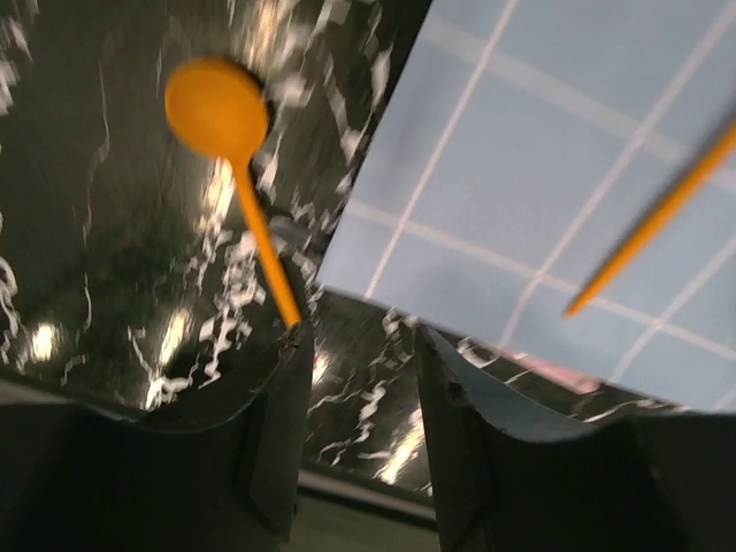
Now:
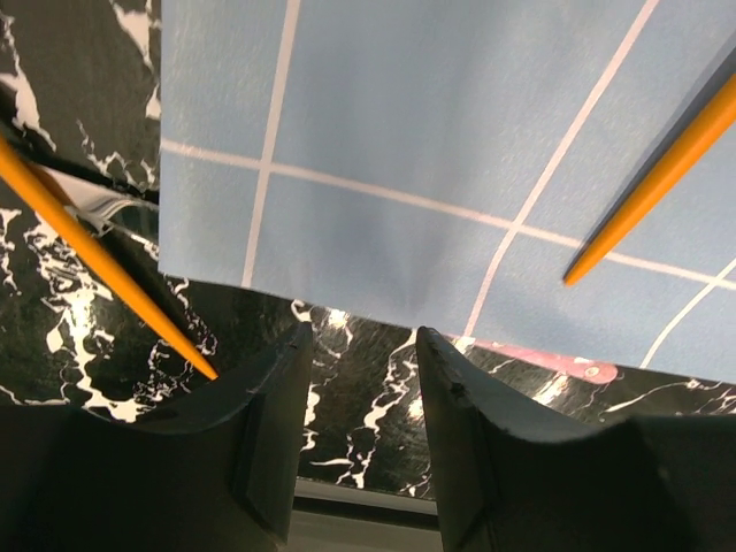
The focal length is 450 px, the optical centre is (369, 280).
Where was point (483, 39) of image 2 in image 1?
[536, 168]
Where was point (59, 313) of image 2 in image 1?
[220, 310]
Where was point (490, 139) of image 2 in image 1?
[532, 220]
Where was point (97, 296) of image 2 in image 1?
[254, 298]
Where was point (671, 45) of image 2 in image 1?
[631, 181]
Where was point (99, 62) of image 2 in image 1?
[323, 155]
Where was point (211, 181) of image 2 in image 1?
[367, 227]
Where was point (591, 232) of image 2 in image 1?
[585, 282]
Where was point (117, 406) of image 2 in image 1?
hidden
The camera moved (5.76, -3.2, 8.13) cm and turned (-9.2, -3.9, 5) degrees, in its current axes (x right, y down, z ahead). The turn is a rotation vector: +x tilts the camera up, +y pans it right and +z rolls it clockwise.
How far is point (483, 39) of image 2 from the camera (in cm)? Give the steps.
Same point in image 1: (536, 168)
Lens distortion: small
Corrected for the turn = (536, 168) rotated by (9.2, 3.9, -5) degrees = (568, 66)
Parallax in x = 568 - 483 = 85 px
Pixels from centre = 568 - 369 = 199 px
Depth = (focal length × move right - pixels from centre × move ahead) / parallax = (450 × 5.76 - 199 × 8.13) / 85 = (2592 - 1617.87) / 85 = 974.13 / 85 = 11.5 cm
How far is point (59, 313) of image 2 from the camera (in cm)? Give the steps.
Same point in image 1: (220, 310)
Lens distortion: small
Corrected for the turn = (220, 310) rotated by (9.2, 3.9, -5) degrees = (253, 249)
Parallax in x = 253 - 59 = 194 px
Pixels from centre = 253 - 369 = -116 px
Depth = (focal length × move right - pixels from centre × move ahead) / parallax = (450 × 5.76 - (-116) × 8.13) / 194 = (2592 - (-943.08)) / 194 = 3535.08 / 194 = 18.2 cm
